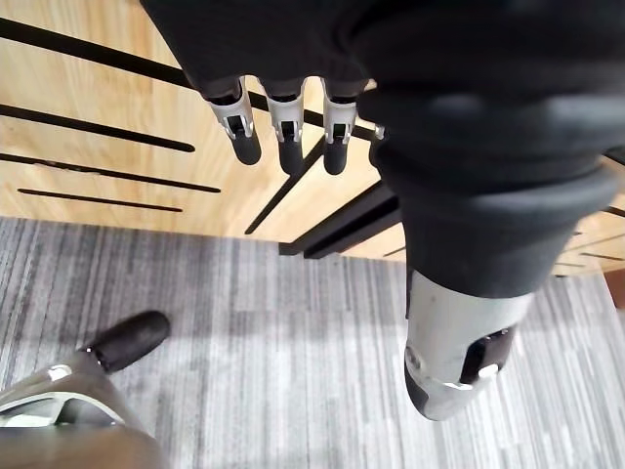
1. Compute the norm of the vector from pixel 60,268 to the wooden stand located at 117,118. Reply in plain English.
distance from pixel 60,268 to the wooden stand located at 117,118 is roughly 42.8 cm
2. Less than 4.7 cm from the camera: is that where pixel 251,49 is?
no
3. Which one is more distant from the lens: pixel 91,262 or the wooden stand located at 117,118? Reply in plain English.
Given pixel 91,262 and the wooden stand located at 117,118, the farther one from the lens is pixel 91,262.
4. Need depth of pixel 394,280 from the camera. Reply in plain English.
The depth of pixel 394,280 is 91.4 cm.
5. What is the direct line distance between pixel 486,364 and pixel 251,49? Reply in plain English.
The estimated distance from pixel 251,49 to pixel 486,364 is 11.7 cm.
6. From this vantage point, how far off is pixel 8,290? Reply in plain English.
In this image, the depth of pixel 8,290 is roughly 51.1 cm.
